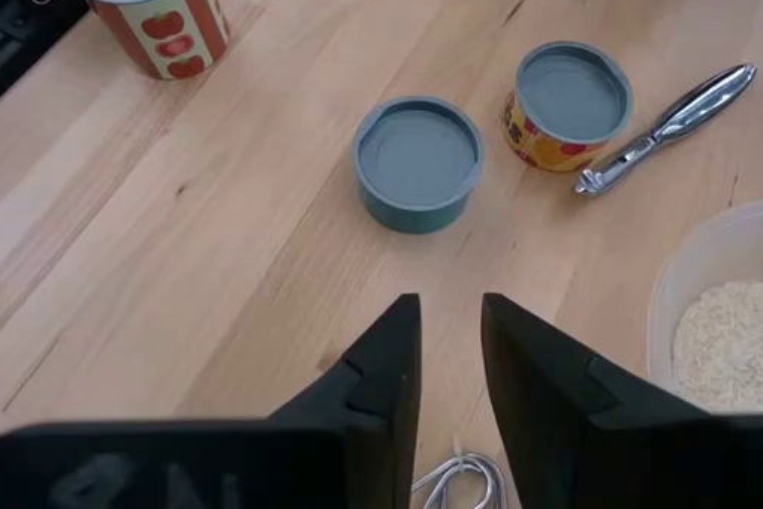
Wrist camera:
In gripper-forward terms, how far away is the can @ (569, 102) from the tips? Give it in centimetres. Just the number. 17.2
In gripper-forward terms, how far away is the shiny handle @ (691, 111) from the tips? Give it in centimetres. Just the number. 20.1
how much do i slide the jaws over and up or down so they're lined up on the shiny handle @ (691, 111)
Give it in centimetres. 15.8 to the right, 2.6 up
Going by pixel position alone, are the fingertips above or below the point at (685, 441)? above
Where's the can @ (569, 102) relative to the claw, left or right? right
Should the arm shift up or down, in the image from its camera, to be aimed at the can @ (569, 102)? up
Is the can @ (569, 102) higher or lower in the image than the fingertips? higher
